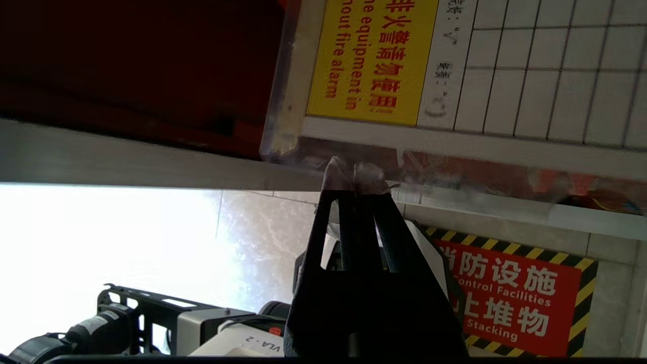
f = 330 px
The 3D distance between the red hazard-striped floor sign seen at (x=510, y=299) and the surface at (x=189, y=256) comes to 156.9 cm.
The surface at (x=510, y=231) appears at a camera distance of 110.0 cm.
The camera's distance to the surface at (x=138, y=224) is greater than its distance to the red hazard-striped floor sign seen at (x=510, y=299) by 91.4 cm.
